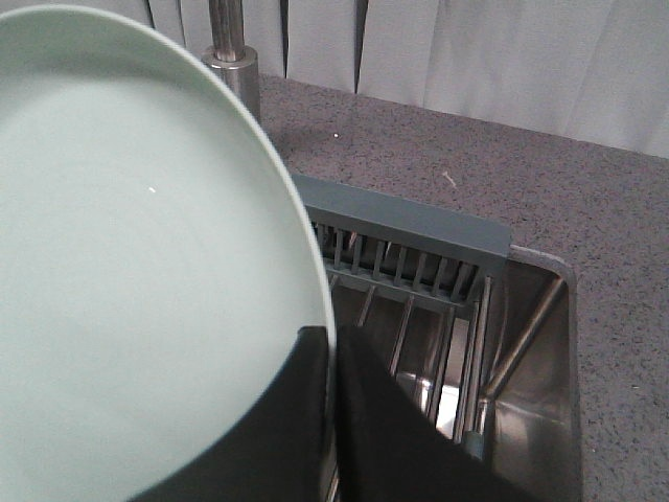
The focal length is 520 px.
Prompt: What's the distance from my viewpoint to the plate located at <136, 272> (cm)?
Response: 15.0 cm.

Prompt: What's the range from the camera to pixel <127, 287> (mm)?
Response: 151 mm.

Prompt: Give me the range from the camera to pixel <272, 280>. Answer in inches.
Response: 5.5 in.

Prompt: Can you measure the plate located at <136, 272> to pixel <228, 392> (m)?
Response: 0.044 m.

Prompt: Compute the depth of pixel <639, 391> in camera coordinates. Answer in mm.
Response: 319 mm.

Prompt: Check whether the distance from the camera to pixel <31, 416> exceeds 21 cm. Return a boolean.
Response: False

